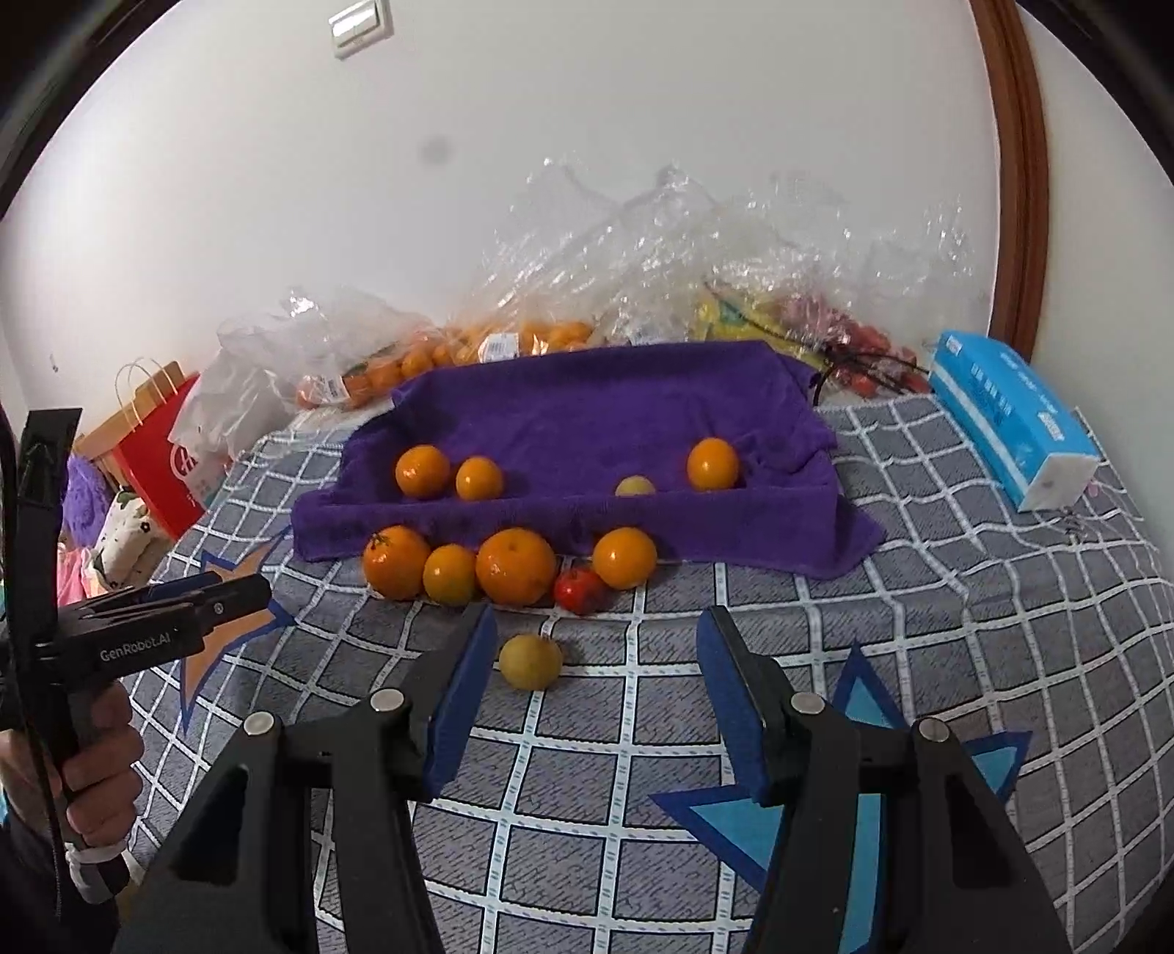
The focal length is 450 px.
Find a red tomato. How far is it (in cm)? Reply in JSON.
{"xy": [580, 589], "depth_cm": 22.2}
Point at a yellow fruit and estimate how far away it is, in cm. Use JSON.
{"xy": [530, 661], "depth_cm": 19.0}
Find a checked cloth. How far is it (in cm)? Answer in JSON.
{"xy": [954, 588], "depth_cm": 17.3}
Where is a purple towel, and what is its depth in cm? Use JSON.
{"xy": [588, 412], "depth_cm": 37.4}
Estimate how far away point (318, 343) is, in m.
0.37
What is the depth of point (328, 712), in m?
0.19
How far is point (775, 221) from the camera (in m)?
0.29
